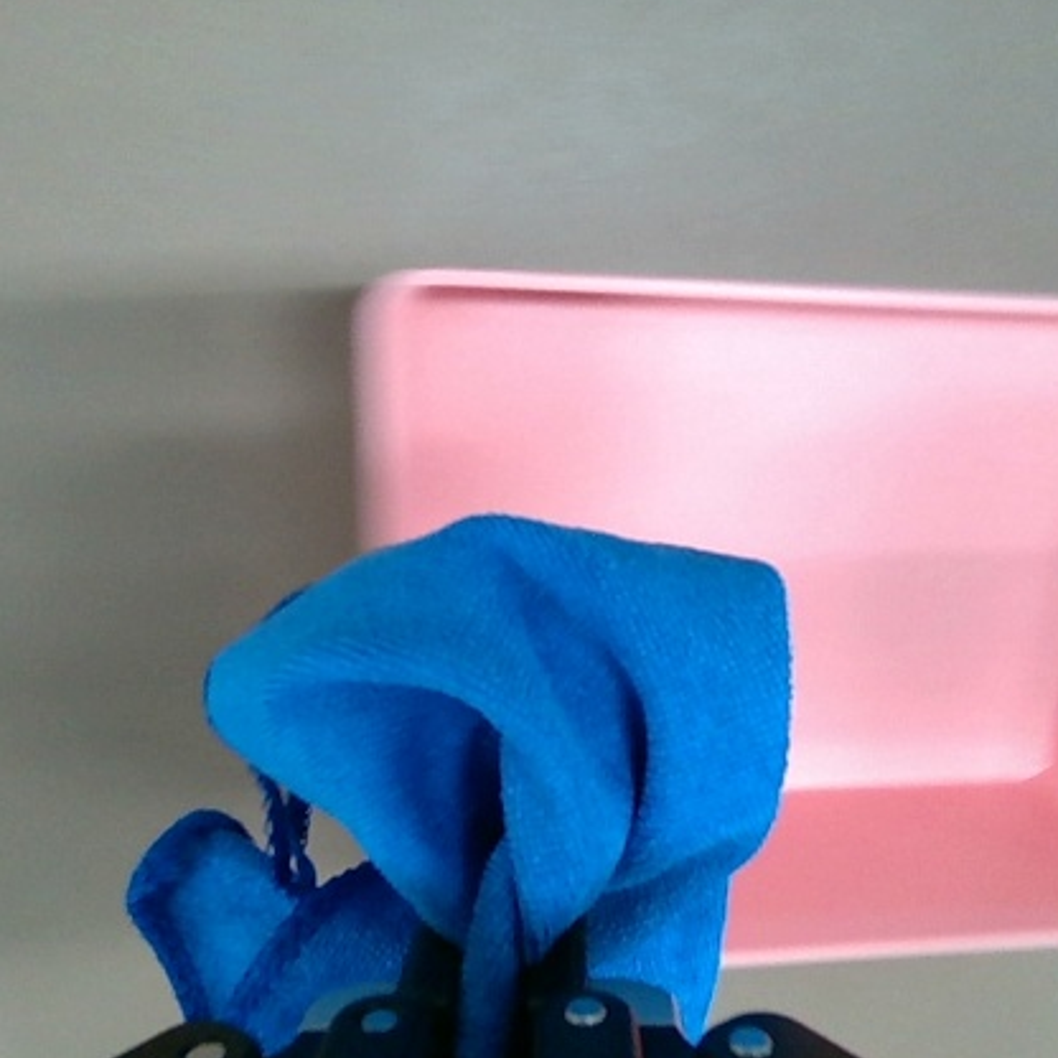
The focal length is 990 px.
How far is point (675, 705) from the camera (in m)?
0.143
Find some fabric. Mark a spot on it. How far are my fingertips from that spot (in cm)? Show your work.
Where the fingertips would meet: at (506, 937), depth ≈ 16.4 cm
Fabric: at (540, 713), depth ≈ 13.6 cm
Forward = object depth − fingertip depth = 13.6 − 16.4 = -2.8 cm
Right of the fingertips ≈ 0.7 cm
Down from the fingertips ≈ -4.1 cm
Distance = √(forward² + right² + down²) = √((-2.8)² + 0.7² + (-4.1)²) = 5.0 cm
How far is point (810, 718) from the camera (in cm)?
43.5
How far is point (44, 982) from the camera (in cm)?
43.6
